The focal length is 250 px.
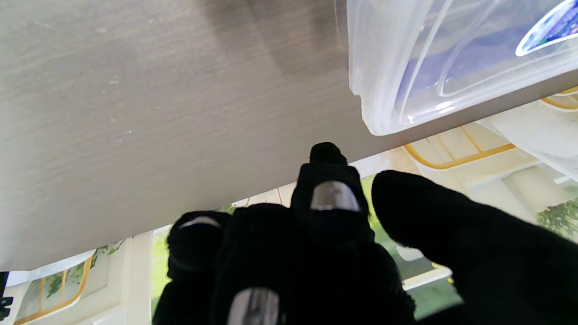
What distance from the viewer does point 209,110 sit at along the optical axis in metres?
0.209

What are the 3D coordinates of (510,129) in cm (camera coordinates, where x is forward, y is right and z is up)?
(43.2, 38.2, 5.4)

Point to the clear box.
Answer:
(452,54)

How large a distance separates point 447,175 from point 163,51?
17.23 inches

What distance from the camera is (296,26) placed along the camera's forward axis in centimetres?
16.2

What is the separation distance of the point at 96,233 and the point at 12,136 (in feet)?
0.908

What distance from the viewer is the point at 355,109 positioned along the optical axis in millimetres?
287

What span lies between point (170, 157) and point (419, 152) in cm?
39.8

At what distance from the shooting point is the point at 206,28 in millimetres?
144

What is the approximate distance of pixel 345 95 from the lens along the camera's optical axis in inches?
9.90

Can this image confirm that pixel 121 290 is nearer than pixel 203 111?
No

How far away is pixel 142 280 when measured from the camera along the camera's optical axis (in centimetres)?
46.1

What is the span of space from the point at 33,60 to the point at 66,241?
1.209ft

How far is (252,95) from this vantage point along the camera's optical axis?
209 mm

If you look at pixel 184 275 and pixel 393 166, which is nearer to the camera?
pixel 184 275

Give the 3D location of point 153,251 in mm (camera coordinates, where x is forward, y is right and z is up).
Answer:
(472, -271, -175)

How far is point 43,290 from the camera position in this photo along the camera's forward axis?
0.500 m

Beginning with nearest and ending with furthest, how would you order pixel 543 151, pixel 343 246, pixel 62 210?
pixel 343 246 < pixel 62 210 < pixel 543 151
